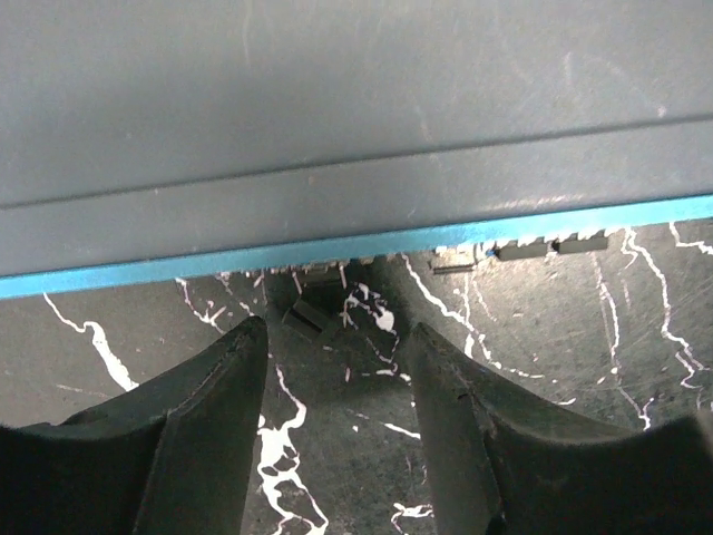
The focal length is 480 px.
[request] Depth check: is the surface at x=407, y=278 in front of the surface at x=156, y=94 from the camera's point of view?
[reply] No
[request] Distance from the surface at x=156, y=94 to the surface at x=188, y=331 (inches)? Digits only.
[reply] 3.4
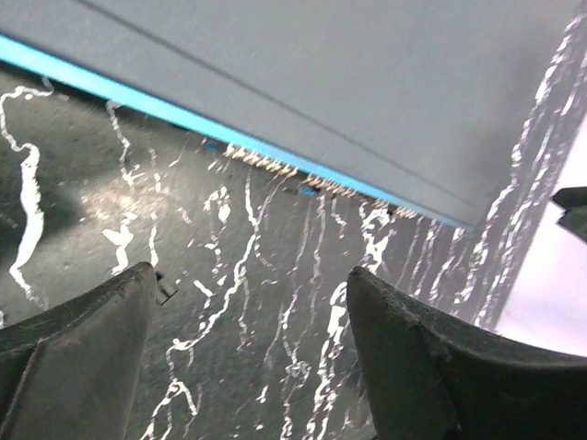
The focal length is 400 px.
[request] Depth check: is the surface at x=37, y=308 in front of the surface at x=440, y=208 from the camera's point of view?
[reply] Yes
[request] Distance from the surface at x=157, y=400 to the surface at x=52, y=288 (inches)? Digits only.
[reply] 4.1
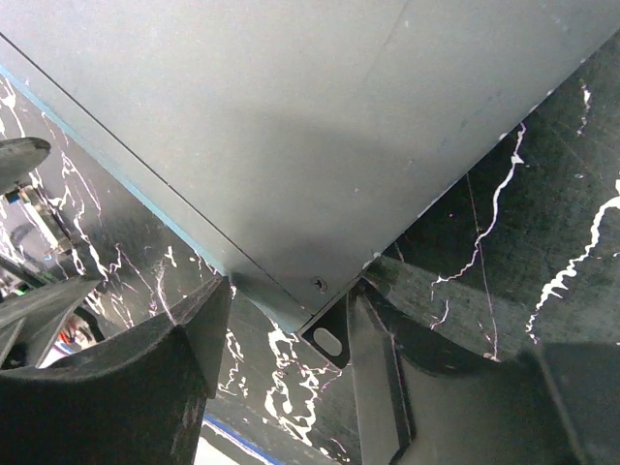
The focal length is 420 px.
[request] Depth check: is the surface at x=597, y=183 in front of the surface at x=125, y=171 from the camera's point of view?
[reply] Yes
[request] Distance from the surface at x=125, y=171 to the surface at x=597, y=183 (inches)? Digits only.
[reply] 5.6
